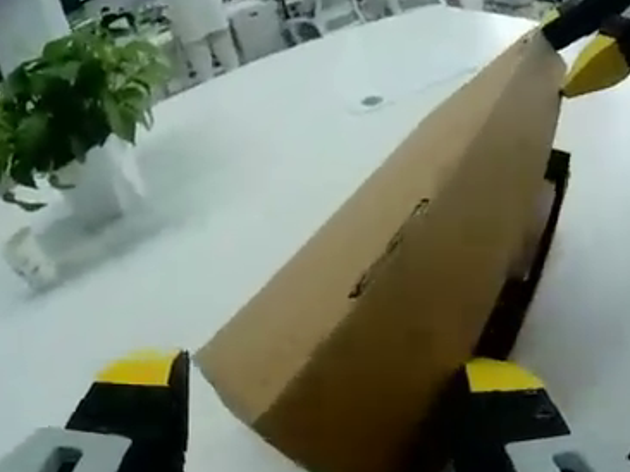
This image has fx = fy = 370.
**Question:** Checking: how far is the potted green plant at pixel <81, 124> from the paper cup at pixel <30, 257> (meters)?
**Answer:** I'd say 0.211 meters.

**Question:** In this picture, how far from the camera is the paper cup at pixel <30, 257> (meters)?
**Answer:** I'd say 0.417 meters.

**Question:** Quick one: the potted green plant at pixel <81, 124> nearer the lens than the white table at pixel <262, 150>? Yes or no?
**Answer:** Yes

